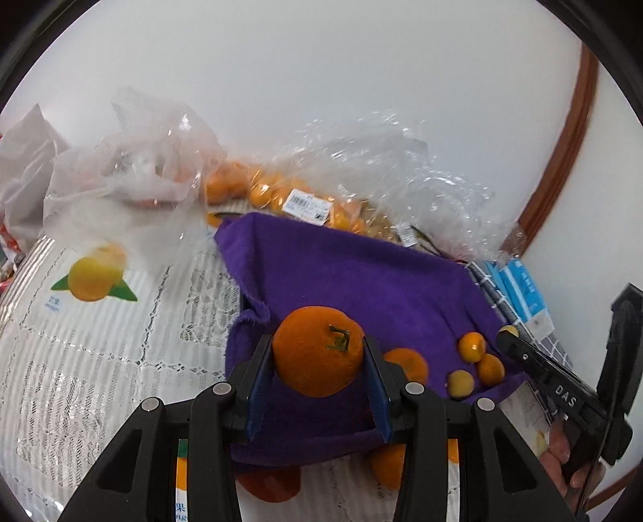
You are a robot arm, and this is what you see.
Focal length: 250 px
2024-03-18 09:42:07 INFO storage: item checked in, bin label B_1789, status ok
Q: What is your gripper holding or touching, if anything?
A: A large orange fruit, it appears
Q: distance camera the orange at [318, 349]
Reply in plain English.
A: 103 millimetres or so.
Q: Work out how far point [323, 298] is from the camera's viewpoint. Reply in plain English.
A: Roughly 227 millimetres.
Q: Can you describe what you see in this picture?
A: A black gripper reaches over a table where a purple cloth, several orange and yellowish fruits and clear plastic bags lie on a patterned covering, with a hand visible at the right edge.
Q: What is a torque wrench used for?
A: It is used to tighten a bolt or nut to a specific torque.
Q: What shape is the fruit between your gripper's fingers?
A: It is round, like a ball.
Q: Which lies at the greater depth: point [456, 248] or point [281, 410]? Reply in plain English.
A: Point [456, 248], I'd say.
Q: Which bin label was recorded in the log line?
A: The bin label recorded was B_1789.
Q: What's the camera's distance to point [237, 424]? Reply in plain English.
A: I'd estimate 65 millimetres.
